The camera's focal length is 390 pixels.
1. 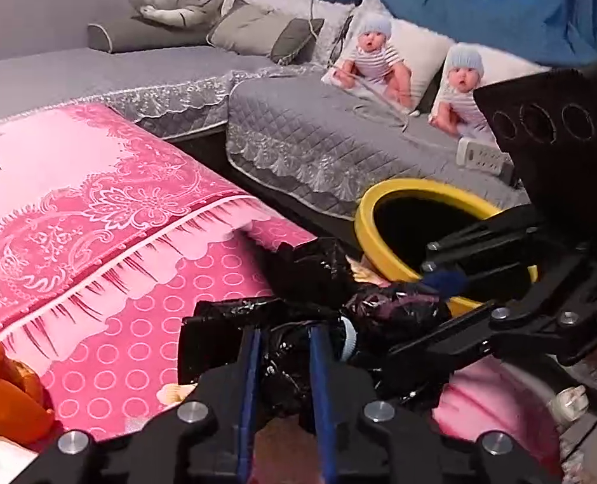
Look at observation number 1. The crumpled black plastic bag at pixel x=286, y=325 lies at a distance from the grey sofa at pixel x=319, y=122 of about 103.4 centimetres.
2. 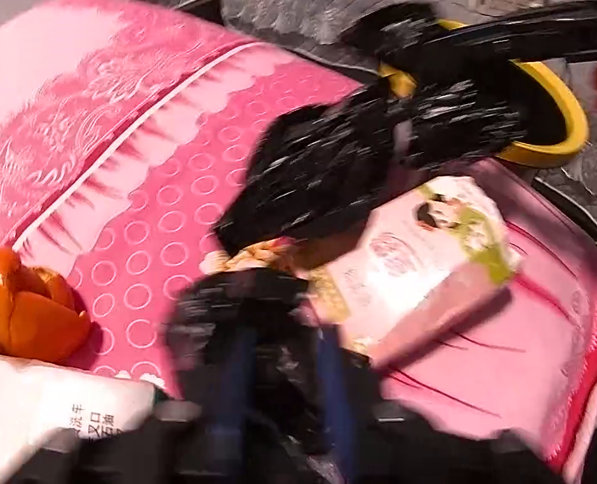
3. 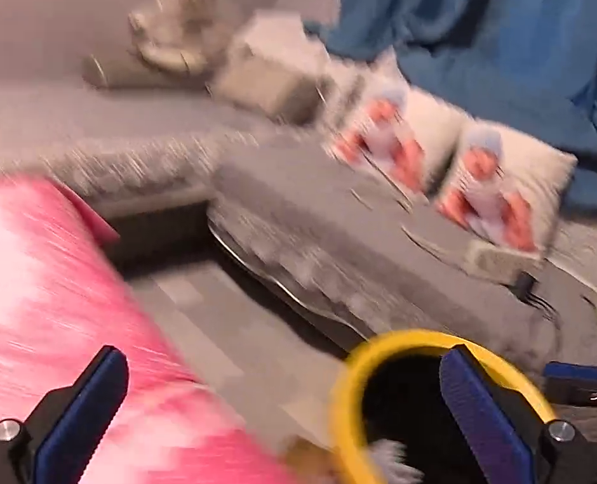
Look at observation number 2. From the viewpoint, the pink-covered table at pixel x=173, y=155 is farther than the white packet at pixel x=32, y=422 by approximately 13.5 centimetres.
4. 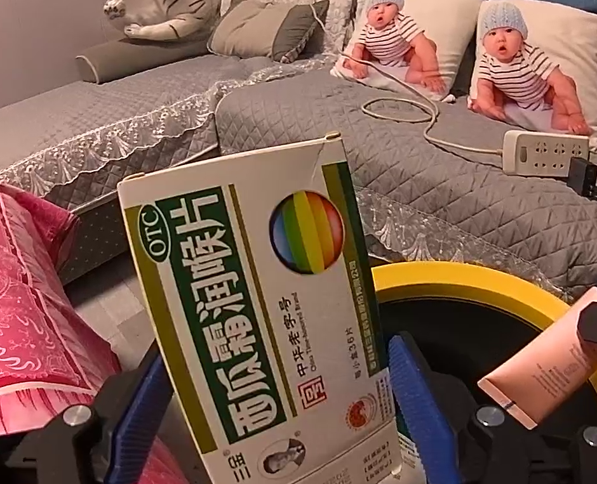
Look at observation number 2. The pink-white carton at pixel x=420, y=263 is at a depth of 15.6 centimetres.
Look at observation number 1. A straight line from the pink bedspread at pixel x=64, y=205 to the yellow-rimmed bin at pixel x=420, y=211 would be 48.0 centimetres long.
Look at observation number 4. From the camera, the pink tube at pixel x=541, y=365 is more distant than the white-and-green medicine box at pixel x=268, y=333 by 6.9 centimetres.
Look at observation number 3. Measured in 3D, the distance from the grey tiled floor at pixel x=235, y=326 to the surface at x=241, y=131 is 67.8 centimetres.
